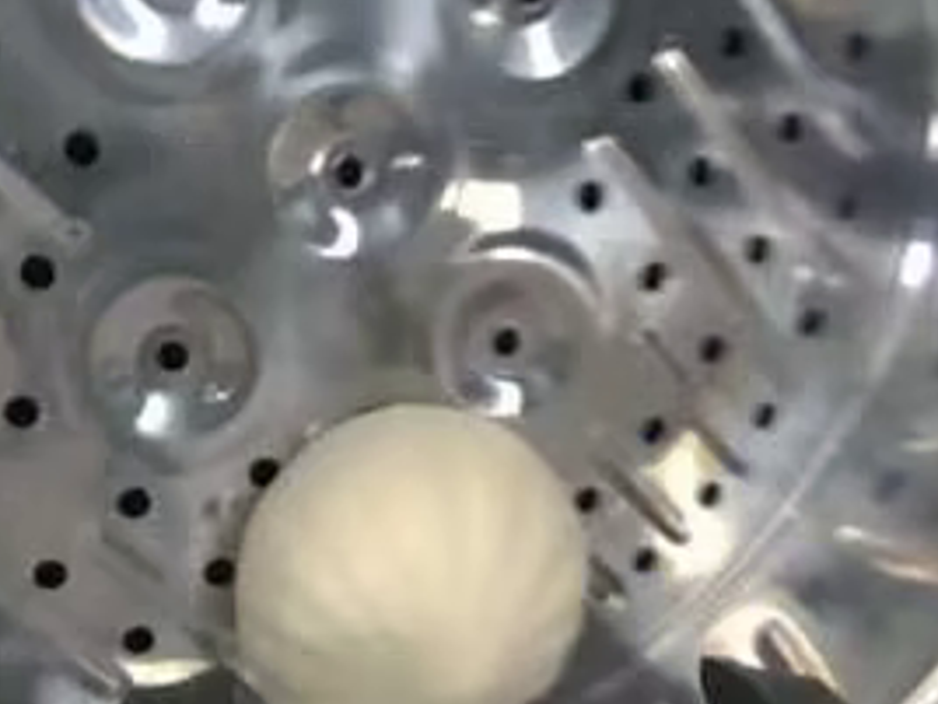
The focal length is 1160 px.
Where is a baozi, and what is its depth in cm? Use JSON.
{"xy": [414, 597], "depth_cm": 22.1}
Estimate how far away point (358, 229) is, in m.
0.239
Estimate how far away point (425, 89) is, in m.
0.235
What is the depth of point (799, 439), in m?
0.280
